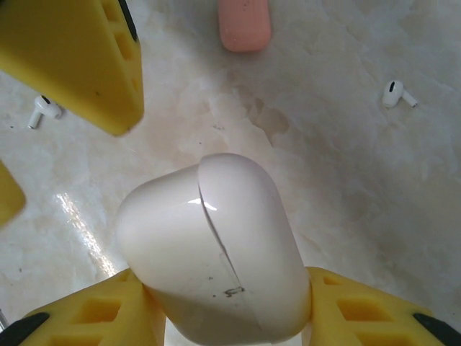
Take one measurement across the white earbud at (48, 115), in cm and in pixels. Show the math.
Real size: about 2.3 cm
Endpoints: (33, 111), (59, 118)
Size in the image = sqrt((59 - 33)^2 + (118 - 111)^2) = 27 px
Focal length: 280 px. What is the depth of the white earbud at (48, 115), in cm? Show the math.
Depth = focal length * real size / size in the image = 280 * 2.3 / 27 = 23.9 cm
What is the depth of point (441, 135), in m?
0.25
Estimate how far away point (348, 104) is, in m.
0.25
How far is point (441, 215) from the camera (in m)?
0.24
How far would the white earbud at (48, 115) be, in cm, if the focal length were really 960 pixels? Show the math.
Depth = focal length * real size / size in the image = 960 * 2.3 / 27 = 81.8 cm
